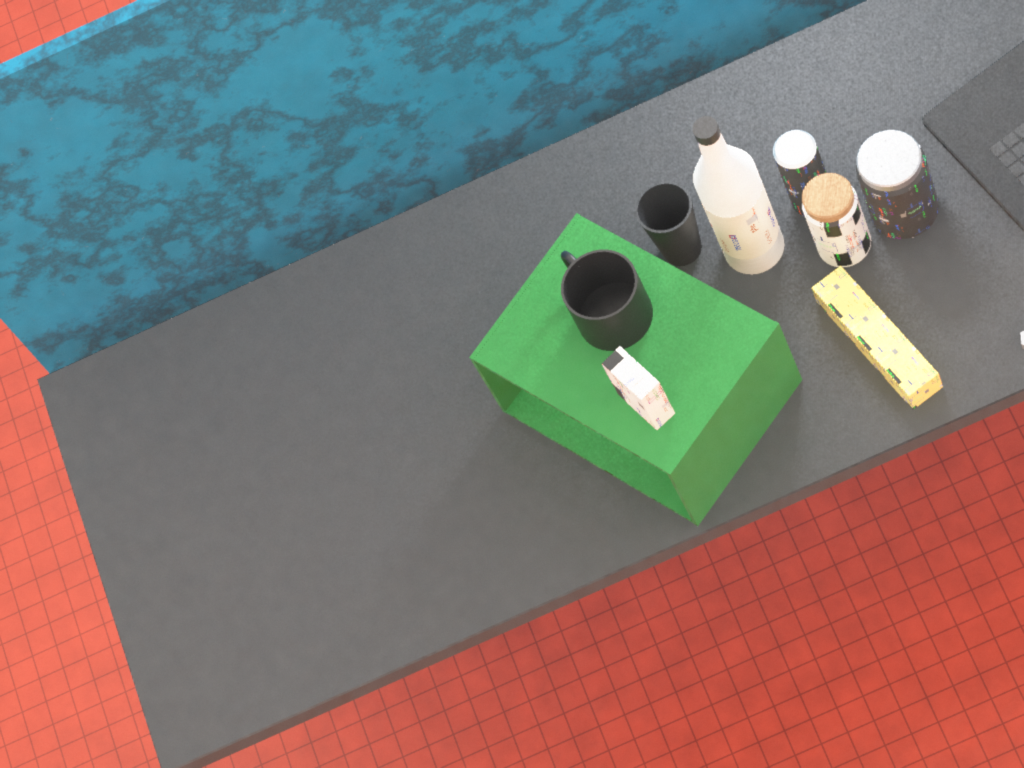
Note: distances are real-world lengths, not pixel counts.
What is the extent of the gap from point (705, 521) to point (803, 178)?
17.04 inches

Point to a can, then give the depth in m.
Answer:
(797, 163), 3.847 m

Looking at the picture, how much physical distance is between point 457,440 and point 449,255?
0.261m

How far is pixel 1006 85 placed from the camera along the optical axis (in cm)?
396.0

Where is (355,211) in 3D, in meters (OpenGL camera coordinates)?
(-0.206, 0.228, -4.226)

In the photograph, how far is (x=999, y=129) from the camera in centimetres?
393.6

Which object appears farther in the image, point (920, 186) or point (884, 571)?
point (884, 571)

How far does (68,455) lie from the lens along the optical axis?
4.094 meters

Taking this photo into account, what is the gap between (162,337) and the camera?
162.75 inches

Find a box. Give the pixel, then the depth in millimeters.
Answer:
(638, 388), 3651 millimeters

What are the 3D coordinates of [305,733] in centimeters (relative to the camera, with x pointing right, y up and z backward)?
(-31.4, -53.2, -487.1)

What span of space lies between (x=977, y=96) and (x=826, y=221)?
29.6 cm

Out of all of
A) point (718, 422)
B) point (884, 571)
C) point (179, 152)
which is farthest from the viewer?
point (884, 571)

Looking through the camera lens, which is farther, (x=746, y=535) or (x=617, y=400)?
(x=746, y=535)

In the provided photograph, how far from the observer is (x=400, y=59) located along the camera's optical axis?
3981mm

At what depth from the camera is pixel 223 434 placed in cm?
404.9

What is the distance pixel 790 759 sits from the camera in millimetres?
4654

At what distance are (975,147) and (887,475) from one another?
3.187 feet

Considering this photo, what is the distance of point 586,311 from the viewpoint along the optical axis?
12.487 feet
